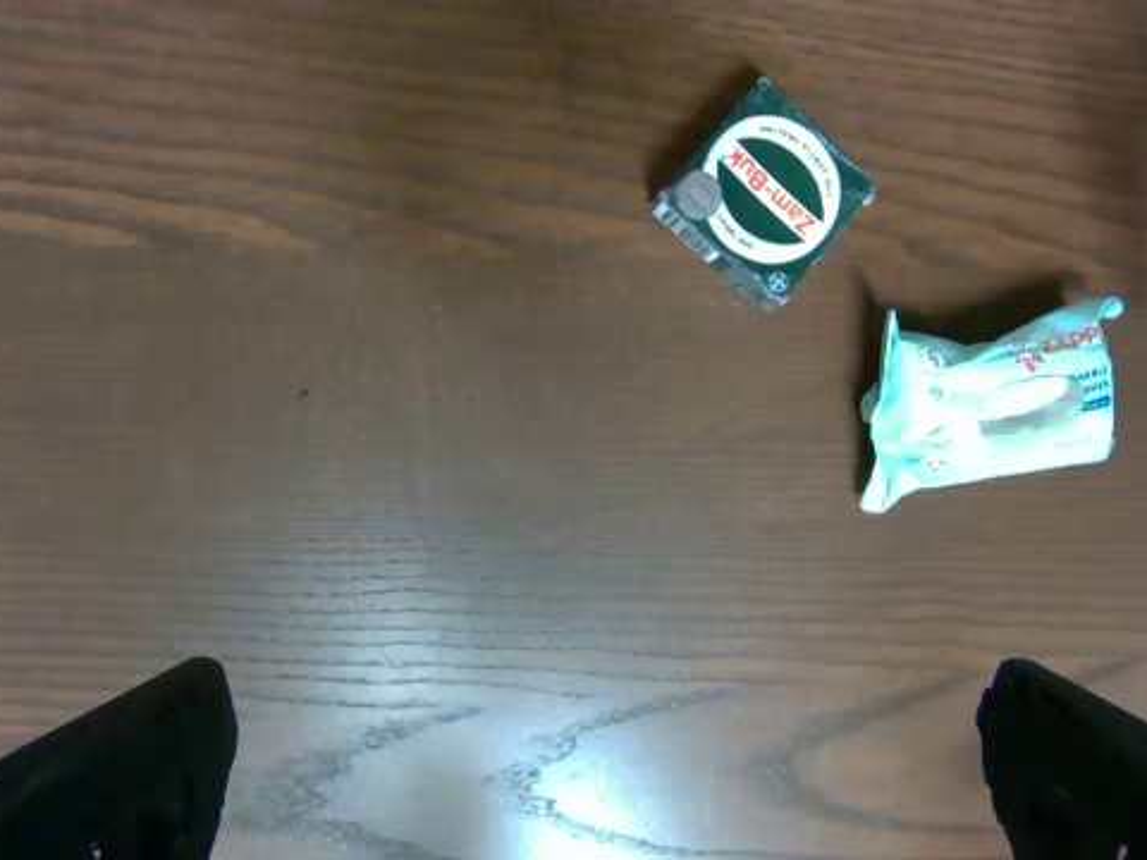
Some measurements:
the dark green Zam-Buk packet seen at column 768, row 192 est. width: 6.0 centimetres
